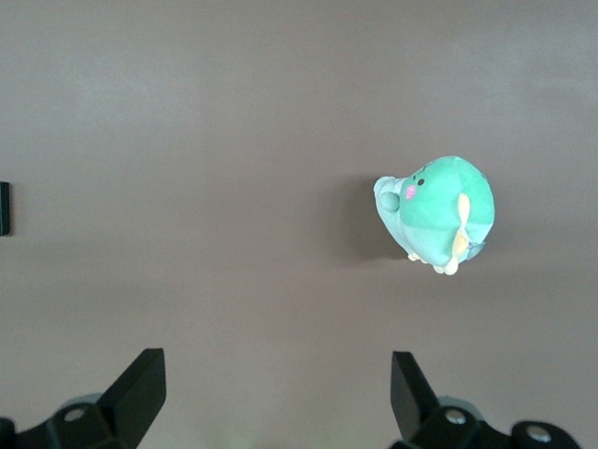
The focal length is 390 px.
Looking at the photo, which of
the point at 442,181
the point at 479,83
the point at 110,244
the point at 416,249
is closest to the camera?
the point at 442,181

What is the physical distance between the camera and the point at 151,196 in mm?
587

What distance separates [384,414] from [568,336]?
0.331 m

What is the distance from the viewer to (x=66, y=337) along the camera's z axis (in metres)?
0.639

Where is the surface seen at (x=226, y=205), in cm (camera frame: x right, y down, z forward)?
(-10.9, -3.0, 58.8)

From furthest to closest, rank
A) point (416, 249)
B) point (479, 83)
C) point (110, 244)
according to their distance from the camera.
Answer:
1. point (110, 244)
2. point (479, 83)
3. point (416, 249)

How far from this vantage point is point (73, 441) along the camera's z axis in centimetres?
9.8

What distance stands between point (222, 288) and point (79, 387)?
0.308 meters

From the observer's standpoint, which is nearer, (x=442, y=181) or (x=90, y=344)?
(x=442, y=181)

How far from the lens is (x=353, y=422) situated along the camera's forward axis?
66.2 cm

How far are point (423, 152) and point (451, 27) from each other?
17.6 cm

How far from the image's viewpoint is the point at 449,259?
42.2cm

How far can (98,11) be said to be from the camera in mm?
534

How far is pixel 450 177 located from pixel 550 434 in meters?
0.347

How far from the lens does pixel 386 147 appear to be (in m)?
0.565

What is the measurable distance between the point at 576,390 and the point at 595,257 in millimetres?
233

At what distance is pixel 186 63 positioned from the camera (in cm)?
54.6

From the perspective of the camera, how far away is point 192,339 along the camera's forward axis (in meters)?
0.635

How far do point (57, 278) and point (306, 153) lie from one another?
0.442 metres

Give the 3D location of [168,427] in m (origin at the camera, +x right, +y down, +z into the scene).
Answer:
(-0.225, 0.351, 0.671)

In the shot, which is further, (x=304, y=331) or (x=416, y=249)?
(x=304, y=331)

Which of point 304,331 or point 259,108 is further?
point 304,331

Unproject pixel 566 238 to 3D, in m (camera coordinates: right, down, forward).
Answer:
(0.417, 0.022, 0.587)
